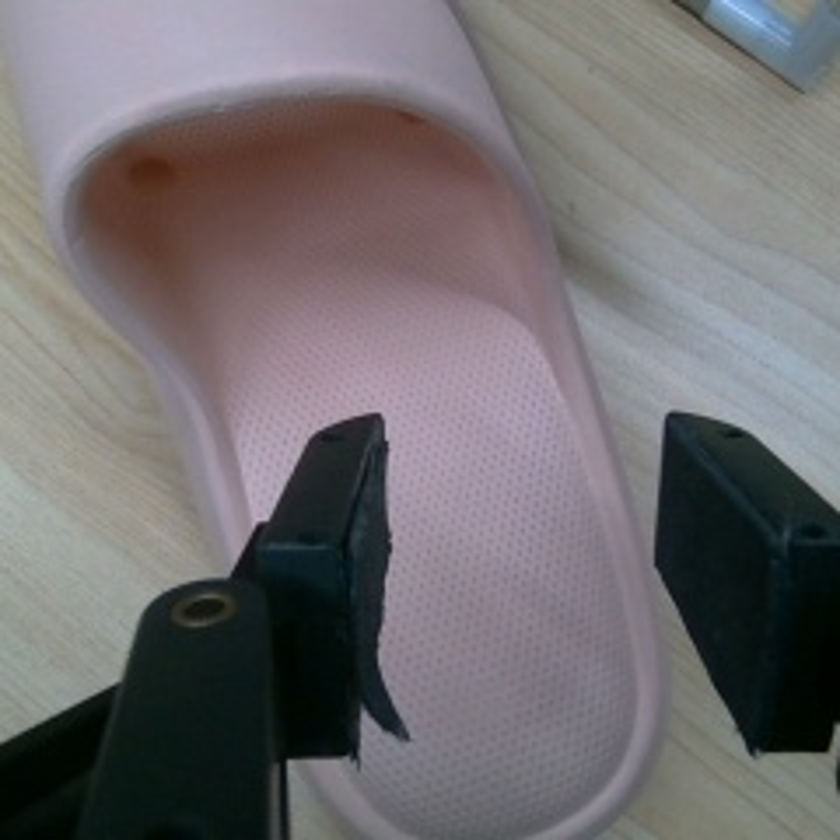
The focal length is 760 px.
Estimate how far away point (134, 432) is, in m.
0.19
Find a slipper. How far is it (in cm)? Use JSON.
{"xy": [295, 211], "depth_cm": 17.8}
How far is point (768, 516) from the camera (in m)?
0.08
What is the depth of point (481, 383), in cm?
16.2
